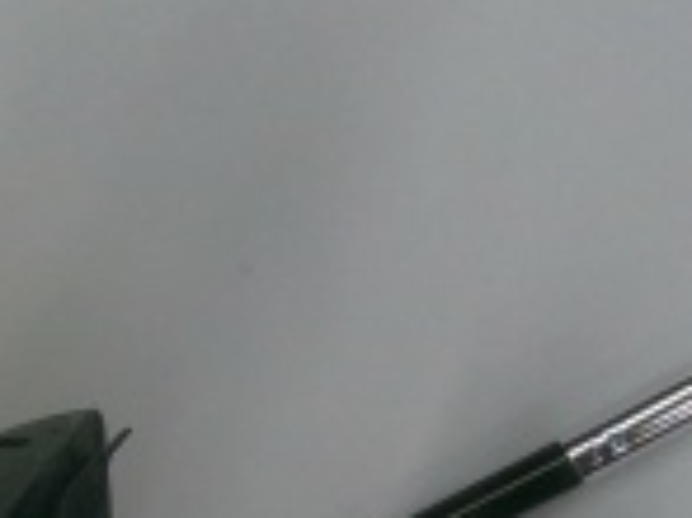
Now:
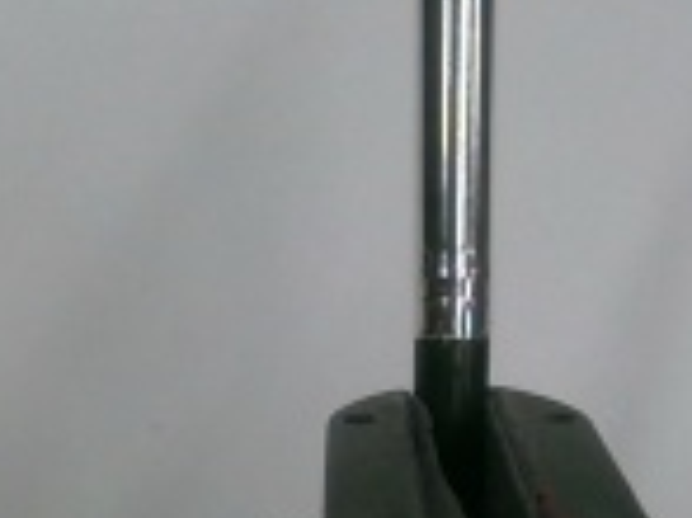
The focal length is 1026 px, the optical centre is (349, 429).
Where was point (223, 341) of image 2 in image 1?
[314, 162]
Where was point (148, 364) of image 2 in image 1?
[232, 198]
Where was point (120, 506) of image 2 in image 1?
[217, 362]
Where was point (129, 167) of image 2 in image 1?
out of view
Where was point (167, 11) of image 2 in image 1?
out of view
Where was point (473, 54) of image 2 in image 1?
moved
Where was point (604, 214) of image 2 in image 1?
out of view
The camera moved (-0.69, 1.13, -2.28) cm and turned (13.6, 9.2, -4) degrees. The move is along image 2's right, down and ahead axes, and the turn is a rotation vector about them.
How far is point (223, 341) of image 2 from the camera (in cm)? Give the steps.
In image 1: (314, 162)
Lens distortion: small
Corrected for the turn = (314, 162) rotated by (-13.6, -9.2, 4) degrees = (160, 402)
Disparity in x = 160 - 223 = -63 px
Pixels from centre = 160 - 349 = -189 px
Depth = (focal length · move right - pixels from centre · move ahead) / disparity = (1026 · (-0.69) - (-189) · (-2.28)) / (-63) = (-707.94 - 430.92) / (-63) = -1138.86 / (-63) = 18.1 cm
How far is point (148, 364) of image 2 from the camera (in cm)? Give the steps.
In image 1: (232, 198)
Lens distortion: small
Corrected for the turn = (232, 198) rotated by (-13.6, -9.2, 4) degrees = (73, 429)
Disparity in x = 73 - 148 = -75 px
Pixels from centre = 73 - 349 = -276 px
Depth = (focal length · move right - pixels from centre · move ahead) / disparity = (1026 · (-0.69) - (-276) · (-2.28)) / (-75) = (-707.94 - 629.28) / (-75) = -1337.22 / (-75) = 17.8 cm
